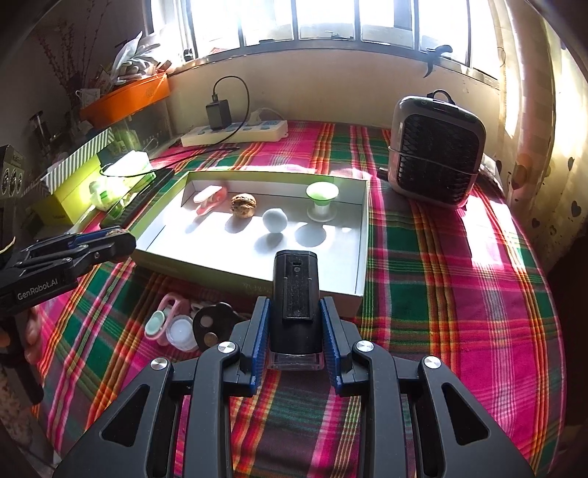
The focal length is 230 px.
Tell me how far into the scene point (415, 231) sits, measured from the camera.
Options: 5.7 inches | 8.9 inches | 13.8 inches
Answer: 8.9 inches
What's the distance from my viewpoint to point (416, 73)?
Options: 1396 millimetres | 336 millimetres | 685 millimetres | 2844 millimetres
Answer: 336 millimetres
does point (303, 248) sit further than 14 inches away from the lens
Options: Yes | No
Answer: No
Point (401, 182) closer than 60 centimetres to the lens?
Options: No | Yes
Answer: Yes
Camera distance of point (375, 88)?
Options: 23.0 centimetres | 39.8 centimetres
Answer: 39.8 centimetres
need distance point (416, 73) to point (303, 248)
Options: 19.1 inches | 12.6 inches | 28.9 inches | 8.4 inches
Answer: 19.1 inches
